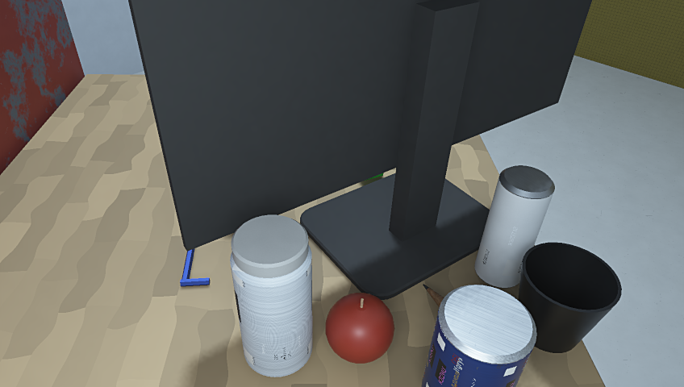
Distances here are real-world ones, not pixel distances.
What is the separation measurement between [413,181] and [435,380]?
212 mm

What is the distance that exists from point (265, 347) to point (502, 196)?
0.264m

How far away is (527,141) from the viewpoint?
7.829 ft

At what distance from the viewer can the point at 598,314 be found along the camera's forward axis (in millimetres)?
432

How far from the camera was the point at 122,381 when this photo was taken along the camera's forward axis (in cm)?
44.7

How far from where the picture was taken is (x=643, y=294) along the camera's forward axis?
1.639 metres

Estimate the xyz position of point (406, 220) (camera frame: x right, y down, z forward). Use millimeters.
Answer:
(74, 31, 569)

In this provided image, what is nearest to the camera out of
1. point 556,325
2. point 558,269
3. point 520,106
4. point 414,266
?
point 556,325

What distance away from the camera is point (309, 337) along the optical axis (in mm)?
447

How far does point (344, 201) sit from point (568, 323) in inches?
11.94

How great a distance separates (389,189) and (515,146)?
1.853 meters

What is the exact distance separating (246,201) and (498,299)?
23.0 centimetres

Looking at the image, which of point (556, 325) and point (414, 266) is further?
point (414, 266)

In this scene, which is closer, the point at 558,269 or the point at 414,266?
the point at 558,269

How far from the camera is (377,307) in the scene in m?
0.451

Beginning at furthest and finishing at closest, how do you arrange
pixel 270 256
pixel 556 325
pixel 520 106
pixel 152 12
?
pixel 520 106 > pixel 556 325 > pixel 270 256 > pixel 152 12

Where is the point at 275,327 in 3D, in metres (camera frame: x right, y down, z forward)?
(-0.054, 0.110, 0.405)

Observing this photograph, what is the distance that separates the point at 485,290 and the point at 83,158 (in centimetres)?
60.2

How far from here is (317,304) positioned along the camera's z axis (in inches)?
20.62

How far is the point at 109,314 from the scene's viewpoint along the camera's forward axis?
506mm

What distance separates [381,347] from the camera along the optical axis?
44.2cm

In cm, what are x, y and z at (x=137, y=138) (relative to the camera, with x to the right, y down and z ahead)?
(-31.7, -8.6, 77.0)

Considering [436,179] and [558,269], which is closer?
[558,269]
